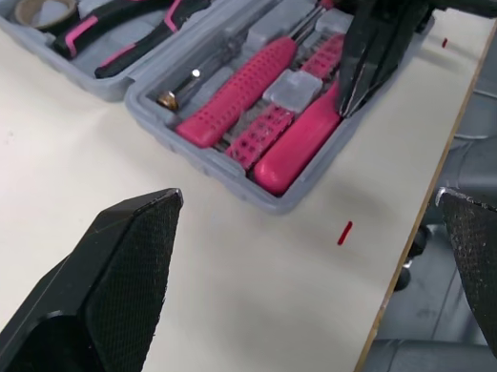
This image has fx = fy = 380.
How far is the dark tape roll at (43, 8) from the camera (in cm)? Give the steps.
Real span ≈ 4.1 cm
Edge pixels: (17, 2), (79, 17)
Span in pixels = √((79 − 17)² + (17 − 2)²) = 64 px
Distance = focal length × real span ÷ span in pixels = 380 × 4.1 ÷ 64 = 24.3 cm
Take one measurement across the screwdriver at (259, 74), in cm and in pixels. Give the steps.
Real span ≈ 2.1 cm
Edge pixels: (248, 62), (269, 85)
Span in pixels = √((269 − 248)² + (85 − 62)²) = 31 px
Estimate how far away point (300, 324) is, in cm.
18.3
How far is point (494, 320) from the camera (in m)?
0.079
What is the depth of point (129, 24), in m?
0.258
